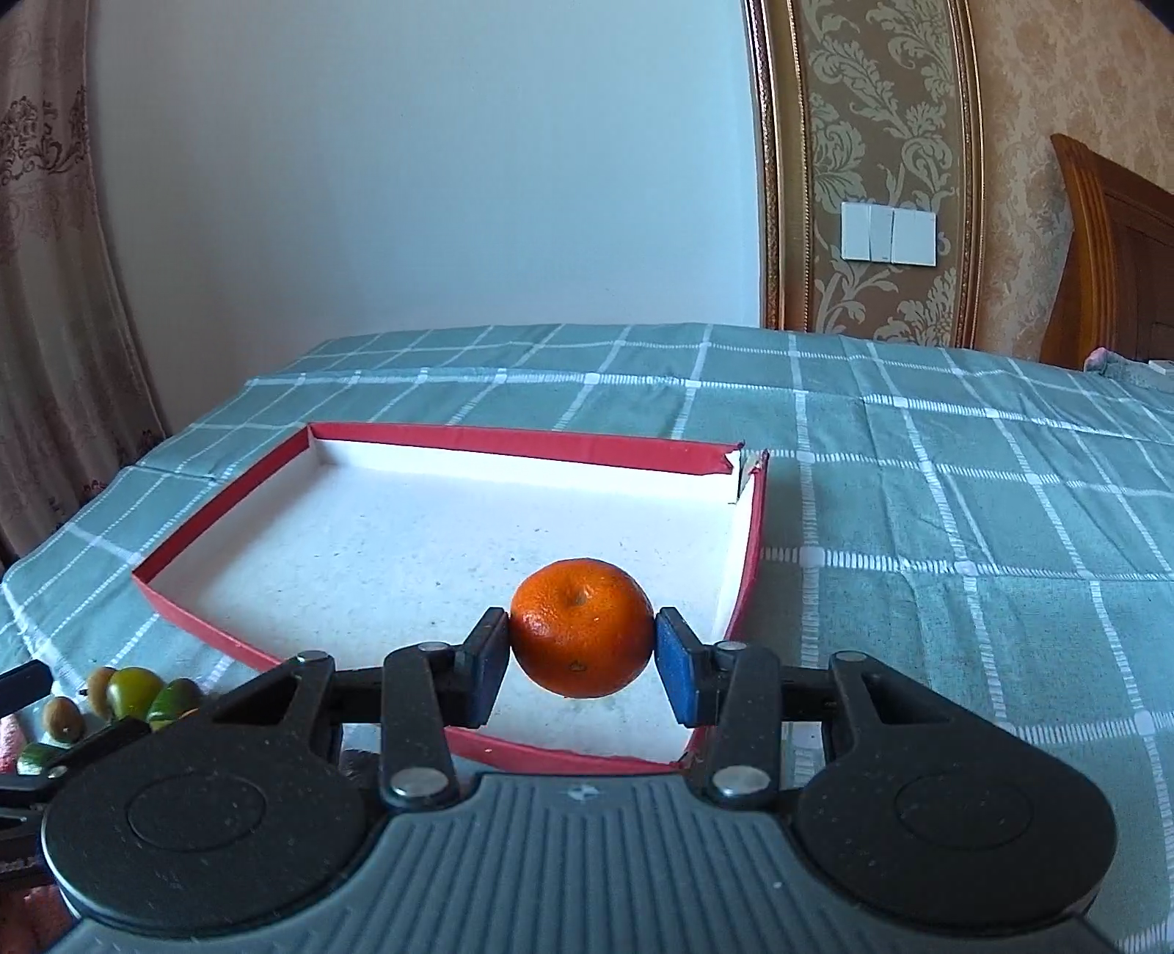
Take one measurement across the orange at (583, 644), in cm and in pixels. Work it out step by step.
Physical size ≈ 3.3 cm
Endpoints: (575, 558), (588, 697)
Apparent size = sqrt((588 - 575)^2 + (697 - 558)^2) = 140 px
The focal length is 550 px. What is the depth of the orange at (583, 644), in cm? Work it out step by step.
Depth = focal length * physical size / apparent size = 550 * 3.3 / 140 = 13.0 cm
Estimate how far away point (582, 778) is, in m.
0.057
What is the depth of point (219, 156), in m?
0.703
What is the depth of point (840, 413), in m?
0.394
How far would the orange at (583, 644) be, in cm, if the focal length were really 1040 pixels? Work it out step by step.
Depth = focal length * physical size / apparent size = 1040 * 3.3 / 140 = 24.5 cm
